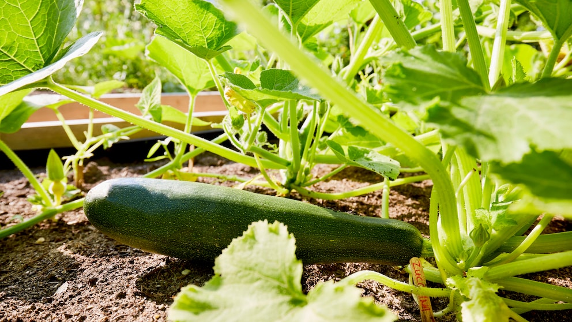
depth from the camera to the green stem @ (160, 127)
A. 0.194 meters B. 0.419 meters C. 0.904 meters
B
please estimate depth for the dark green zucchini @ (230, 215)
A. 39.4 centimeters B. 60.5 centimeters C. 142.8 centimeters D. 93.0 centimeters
A
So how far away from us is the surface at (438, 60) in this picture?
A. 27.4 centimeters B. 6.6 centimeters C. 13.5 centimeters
A
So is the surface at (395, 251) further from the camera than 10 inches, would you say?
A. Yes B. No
A
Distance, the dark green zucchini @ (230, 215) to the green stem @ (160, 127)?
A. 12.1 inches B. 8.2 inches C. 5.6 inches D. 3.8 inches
D
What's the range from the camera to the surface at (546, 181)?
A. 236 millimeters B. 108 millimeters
A
